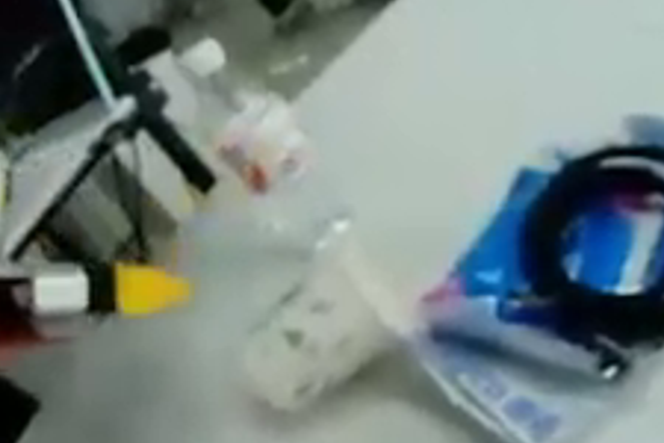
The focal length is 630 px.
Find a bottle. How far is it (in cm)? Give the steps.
Pixel: (252, 128)
Edge pixels: (222, 162), (295, 124)
Span in the image = sqrt((295 - 222)^2 + (162 - 124)^2) = 82 px
Real span ≈ 5.8 cm
Distance = focal length * real span / span in the image = 630 * 5.8 / 82 = 44.6 cm
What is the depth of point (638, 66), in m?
0.436
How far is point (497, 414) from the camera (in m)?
0.266
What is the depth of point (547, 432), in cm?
25.3
